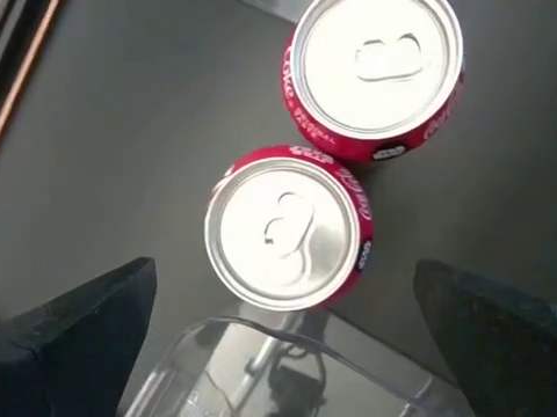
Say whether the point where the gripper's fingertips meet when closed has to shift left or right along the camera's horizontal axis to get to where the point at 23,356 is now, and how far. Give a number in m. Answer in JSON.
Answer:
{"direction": "left", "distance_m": 0.043}

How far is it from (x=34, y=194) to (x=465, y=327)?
0.297 metres

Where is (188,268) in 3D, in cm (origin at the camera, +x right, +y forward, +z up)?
(-6.4, 26.2, -4.2)

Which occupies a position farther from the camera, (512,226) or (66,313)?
(512,226)

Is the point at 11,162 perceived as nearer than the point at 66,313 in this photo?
No

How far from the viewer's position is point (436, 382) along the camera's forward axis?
0.804ft

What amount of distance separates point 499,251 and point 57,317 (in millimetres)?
244

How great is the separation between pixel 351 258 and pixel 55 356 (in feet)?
0.307

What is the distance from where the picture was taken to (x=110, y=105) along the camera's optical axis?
26.1 cm

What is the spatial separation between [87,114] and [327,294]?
0.744ft

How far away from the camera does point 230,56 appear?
248 mm

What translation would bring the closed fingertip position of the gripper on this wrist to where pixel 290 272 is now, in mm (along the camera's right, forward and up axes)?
(1, 22, -2)

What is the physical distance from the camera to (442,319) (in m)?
0.095

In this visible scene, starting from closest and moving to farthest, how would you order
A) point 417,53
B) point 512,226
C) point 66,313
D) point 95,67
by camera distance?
point 66,313, point 417,53, point 512,226, point 95,67

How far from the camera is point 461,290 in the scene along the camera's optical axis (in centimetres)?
8.7

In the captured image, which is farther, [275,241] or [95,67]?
[95,67]

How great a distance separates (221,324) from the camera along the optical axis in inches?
10.31

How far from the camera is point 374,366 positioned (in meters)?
0.250

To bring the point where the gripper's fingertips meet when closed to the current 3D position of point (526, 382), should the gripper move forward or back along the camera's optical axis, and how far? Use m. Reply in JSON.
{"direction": "back", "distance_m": 0.039}

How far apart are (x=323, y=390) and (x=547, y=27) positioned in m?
0.263

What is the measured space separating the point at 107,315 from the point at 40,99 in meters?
0.258

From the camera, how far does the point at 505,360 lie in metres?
0.075

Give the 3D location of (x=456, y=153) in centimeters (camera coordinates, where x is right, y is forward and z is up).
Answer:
(10.9, 23.6, 3.4)

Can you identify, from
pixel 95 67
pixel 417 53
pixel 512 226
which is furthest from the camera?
pixel 95 67

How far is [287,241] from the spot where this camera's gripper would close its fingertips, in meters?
0.023

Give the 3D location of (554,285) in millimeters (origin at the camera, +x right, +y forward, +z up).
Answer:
(165, 233, -46)

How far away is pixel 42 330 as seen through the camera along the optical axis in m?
0.062
